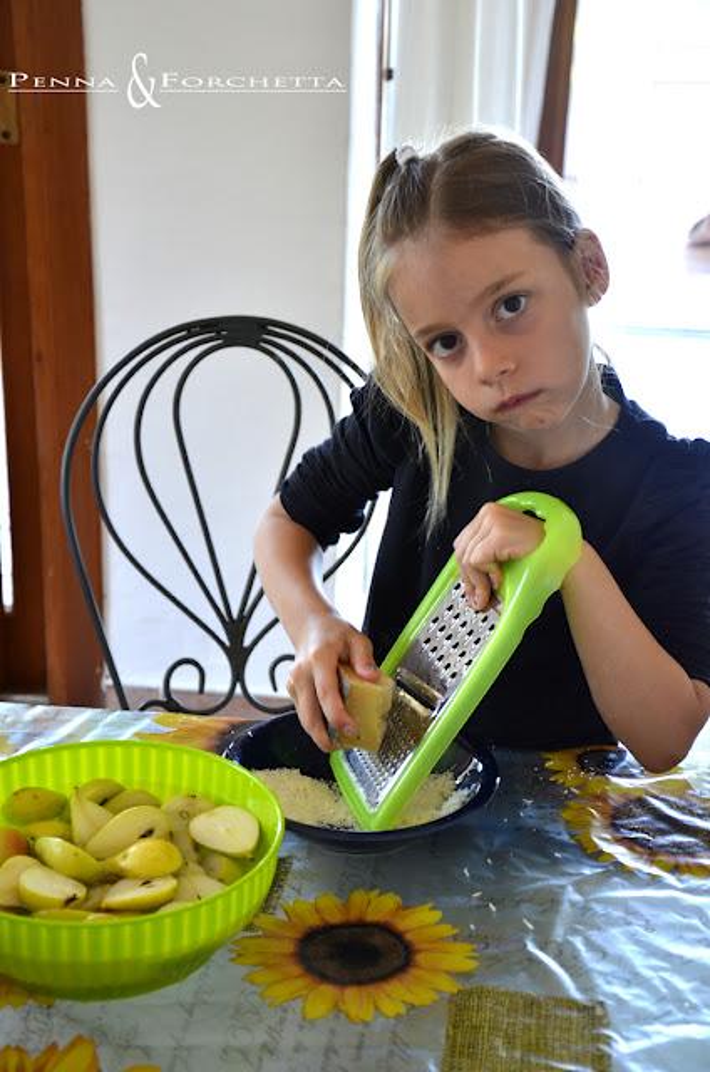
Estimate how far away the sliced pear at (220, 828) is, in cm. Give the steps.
Opposite edges: (188, 831), (260, 831)
Physical size ≈ 4.2 cm
Size in the image = 260 − 188 = 72 px
Focal length ≈ 1030 px
Distance from the camera = focal length × physical size ÷ size in the image = 1030 × 4.2 ÷ 72 = 60.1 cm
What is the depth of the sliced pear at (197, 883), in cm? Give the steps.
Opposite edges: (177, 885), (224, 885)
Physical size ≈ 2.5 cm
Size in the image = 224 − 177 = 47 px
Distance from the camera = focal length × physical size ÷ size in the image = 1030 × 2.5 ÷ 47 = 54.8 cm
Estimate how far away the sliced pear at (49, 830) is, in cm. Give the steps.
Opposite edges: (23, 830), (69, 828)
Physical size ≈ 2.7 cm
Size in the image = √((69 − 23)² + (830 − 828)²) = 46 px
Distance from the camera = focal length × physical size ÷ size in the image = 1030 × 2.7 ÷ 46 = 60.5 cm
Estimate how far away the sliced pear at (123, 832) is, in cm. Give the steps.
Opposite edges: (86, 846), (166, 815)
Physical size ≈ 4.8 cm
Size in the image = √((166 − 86)² + (846 − 815)²) = 86 px
Distance from the camera = focal length × physical size ÷ size in the image = 1030 × 4.8 ÷ 86 = 57.5 cm
